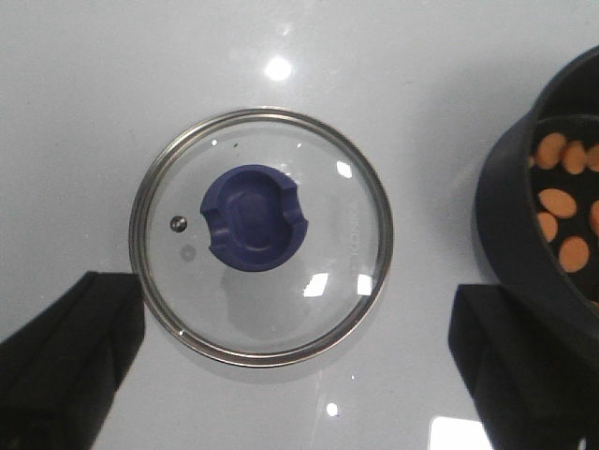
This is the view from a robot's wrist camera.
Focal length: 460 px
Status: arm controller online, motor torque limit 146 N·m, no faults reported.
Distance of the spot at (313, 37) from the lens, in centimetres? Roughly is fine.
~34 centimetres
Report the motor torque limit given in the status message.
The motor torque limit is 146 N·m.
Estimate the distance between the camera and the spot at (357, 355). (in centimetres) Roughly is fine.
~29 centimetres
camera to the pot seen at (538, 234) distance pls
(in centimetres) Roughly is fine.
~23 centimetres
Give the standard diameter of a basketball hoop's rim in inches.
18 inches
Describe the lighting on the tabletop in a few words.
Overhead light with bright reflections
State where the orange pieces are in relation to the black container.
The orange pieces are inside the black container.
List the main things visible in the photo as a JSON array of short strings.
["glass lid", "black pot", "orange pieces", "pale tabletop", "dark gripper fingers"]
